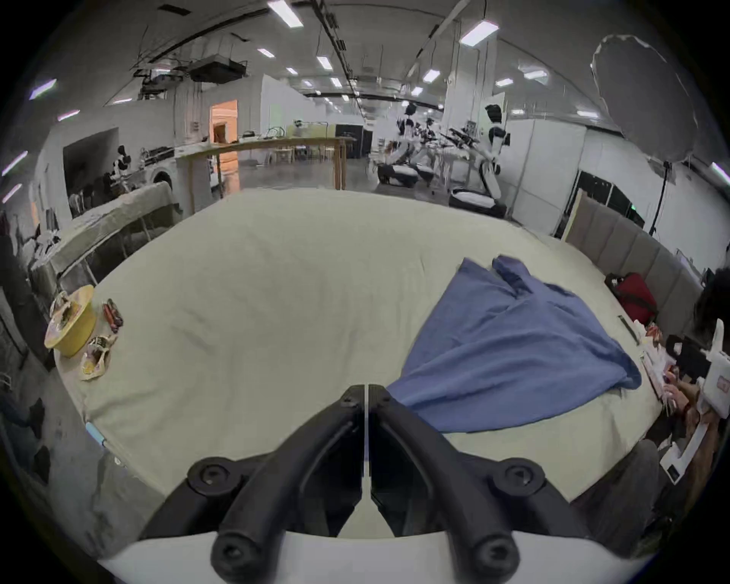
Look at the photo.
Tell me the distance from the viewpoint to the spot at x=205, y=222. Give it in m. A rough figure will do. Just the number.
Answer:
0.62
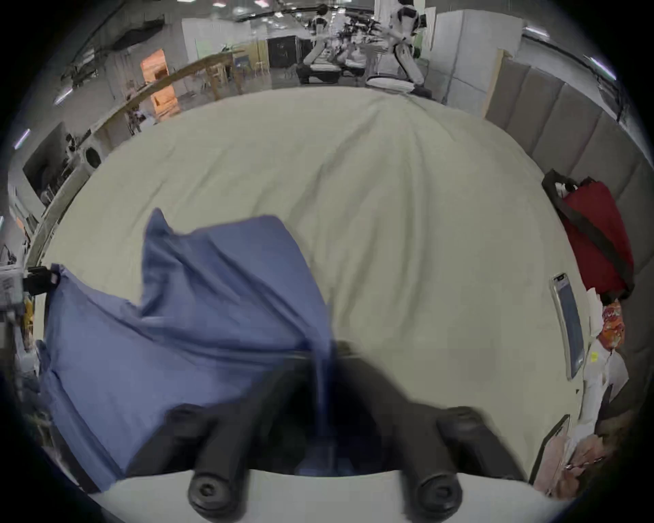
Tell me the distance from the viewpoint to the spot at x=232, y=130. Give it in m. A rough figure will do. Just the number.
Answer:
0.30
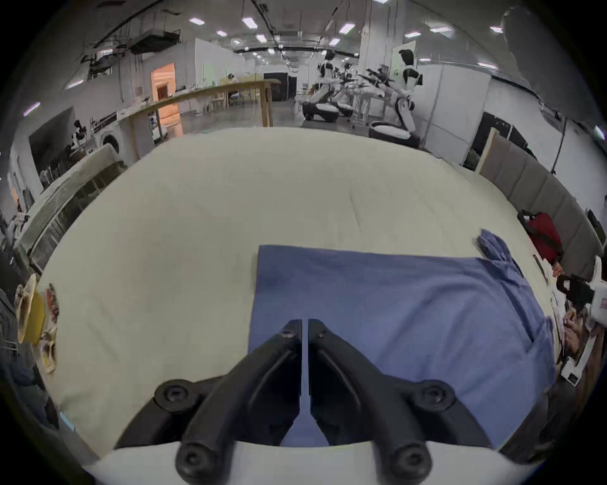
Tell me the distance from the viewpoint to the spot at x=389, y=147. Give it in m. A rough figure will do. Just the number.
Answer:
0.70
